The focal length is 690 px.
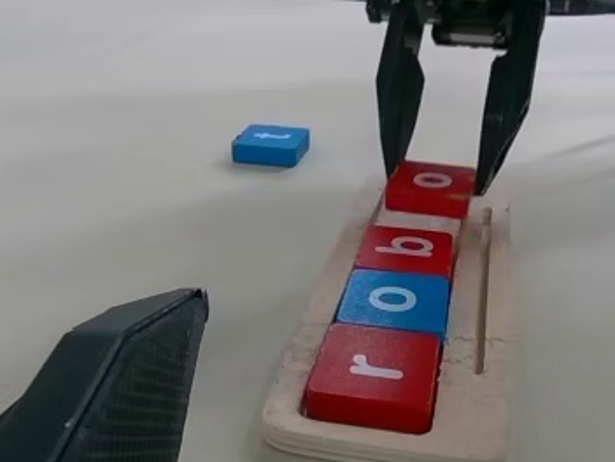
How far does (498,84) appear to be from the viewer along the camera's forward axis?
0.249 m

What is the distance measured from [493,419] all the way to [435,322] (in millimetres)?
35

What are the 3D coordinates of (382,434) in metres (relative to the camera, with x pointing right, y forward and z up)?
(0.017, 0.152, -0.046)

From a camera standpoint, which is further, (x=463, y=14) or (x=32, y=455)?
(x=463, y=14)

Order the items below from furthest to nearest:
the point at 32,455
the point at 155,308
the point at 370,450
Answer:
the point at 370,450
the point at 155,308
the point at 32,455

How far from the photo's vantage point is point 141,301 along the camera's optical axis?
0.092 metres

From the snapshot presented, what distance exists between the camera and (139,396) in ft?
0.250

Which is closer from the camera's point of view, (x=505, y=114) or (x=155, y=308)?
(x=155, y=308)

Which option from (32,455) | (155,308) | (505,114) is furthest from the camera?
(505,114)

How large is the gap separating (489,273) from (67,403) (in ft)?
0.546

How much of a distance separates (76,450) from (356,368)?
0.108 m

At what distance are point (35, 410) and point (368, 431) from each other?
0.099m

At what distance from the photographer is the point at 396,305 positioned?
0.189m

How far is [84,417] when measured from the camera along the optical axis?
0.065 meters

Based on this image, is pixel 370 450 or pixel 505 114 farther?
pixel 505 114

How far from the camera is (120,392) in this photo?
0.072m

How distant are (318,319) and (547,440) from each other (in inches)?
2.71

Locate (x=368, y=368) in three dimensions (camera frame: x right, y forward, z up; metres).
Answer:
(0.015, 0.165, -0.034)

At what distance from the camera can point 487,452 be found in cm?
14.5

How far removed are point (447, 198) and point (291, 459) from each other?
0.413ft

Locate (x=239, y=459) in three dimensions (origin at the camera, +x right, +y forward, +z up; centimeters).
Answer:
(-1.5, 15.6, -5.2)

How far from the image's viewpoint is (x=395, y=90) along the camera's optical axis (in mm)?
263

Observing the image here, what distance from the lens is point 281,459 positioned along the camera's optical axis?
0.155 m
